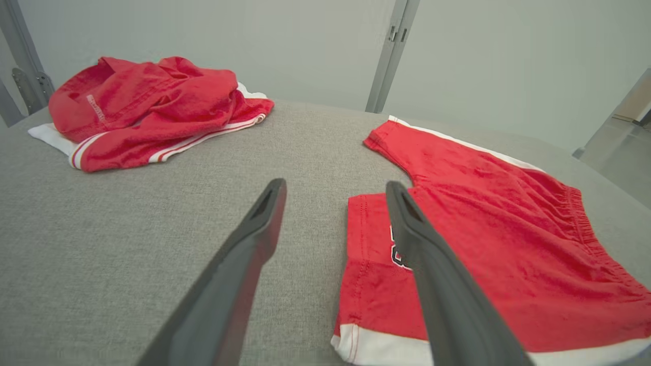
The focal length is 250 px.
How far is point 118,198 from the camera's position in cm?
21.3

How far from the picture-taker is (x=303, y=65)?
0.69 metres

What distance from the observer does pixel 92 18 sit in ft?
1.89

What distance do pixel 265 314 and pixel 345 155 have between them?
0.21m

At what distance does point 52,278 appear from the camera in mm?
158

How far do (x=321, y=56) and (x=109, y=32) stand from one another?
1.775 ft

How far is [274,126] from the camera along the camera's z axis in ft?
1.15

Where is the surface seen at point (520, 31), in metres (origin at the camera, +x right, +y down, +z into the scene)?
(0.561, -0.416, 0.691)

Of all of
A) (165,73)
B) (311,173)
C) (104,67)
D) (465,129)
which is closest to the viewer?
(311,173)

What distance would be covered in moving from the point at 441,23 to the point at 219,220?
2.496 feet

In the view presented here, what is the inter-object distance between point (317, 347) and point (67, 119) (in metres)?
0.33

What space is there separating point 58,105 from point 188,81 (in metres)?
0.15

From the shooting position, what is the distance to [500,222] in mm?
260

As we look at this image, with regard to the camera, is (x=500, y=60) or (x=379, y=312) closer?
(x=379, y=312)

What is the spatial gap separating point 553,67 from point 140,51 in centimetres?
121.7

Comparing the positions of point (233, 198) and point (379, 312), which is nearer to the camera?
point (379, 312)

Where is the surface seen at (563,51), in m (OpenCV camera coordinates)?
(0.737, -0.386, 0.733)

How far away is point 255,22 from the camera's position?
62.0 centimetres

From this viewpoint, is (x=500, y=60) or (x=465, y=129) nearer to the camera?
(x=465, y=129)

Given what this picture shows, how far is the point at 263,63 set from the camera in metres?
0.68

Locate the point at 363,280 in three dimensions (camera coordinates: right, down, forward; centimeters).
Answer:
(2.8, 7.7, 18.2)

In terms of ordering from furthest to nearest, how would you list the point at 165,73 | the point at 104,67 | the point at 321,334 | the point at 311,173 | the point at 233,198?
the point at 104,67 > the point at 165,73 > the point at 311,173 > the point at 233,198 > the point at 321,334

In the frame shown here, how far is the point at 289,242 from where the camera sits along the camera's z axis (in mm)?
212
